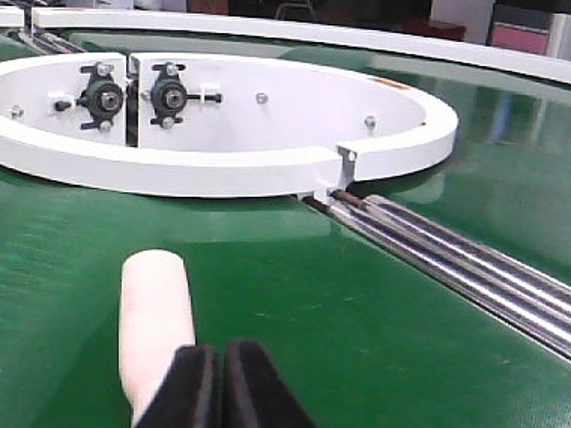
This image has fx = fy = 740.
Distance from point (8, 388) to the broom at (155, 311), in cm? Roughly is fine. 10 cm
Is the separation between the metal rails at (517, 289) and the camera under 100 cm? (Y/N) Y
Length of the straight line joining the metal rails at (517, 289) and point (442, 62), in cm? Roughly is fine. 112 cm
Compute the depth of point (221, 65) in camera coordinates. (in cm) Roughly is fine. 123 cm
